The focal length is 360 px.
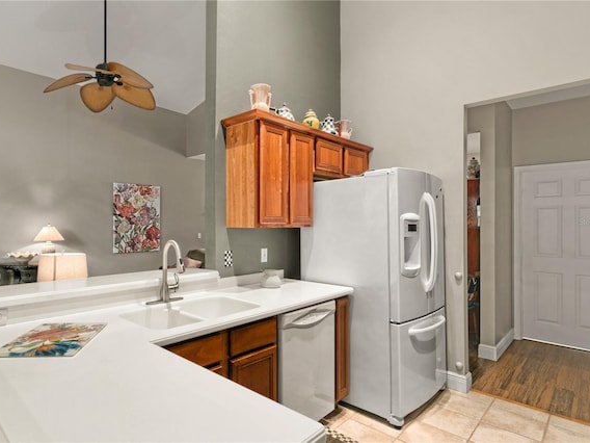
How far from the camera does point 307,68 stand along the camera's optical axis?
3416mm

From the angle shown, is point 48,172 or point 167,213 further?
point 167,213

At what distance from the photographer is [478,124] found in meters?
3.80

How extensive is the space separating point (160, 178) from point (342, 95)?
12.5 ft

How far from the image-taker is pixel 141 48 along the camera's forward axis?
4.88 metres

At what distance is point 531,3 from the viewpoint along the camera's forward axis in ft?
8.70

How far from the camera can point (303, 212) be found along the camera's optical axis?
2726 millimetres

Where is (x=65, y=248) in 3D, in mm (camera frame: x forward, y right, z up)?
(4963, -3246, -375)

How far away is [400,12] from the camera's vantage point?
3319 mm

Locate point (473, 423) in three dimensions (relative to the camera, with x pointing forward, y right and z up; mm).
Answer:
(2427, 1186, -1348)

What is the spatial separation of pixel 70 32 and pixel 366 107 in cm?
383

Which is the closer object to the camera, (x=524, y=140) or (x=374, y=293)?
(x=374, y=293)

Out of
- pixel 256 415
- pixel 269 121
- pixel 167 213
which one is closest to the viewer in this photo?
pixel 256 415

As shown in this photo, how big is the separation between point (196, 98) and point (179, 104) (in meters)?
0.35

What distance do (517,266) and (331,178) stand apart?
8.75 ft

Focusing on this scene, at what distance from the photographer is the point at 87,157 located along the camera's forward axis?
528 cm

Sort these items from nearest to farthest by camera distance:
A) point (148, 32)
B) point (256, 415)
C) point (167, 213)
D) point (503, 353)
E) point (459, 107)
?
point (256, 415)
point (459, 107)
point (503, 353)
point (148, 32)
point (167, 213)

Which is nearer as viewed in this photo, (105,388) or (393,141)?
(105,388)

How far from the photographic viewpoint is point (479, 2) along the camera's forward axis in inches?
114

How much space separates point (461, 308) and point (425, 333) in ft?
1.88

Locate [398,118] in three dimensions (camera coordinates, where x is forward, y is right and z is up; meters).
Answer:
(3.31, 0.94, 0.95)

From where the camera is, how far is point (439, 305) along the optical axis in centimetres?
283

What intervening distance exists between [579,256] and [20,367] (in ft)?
15.7
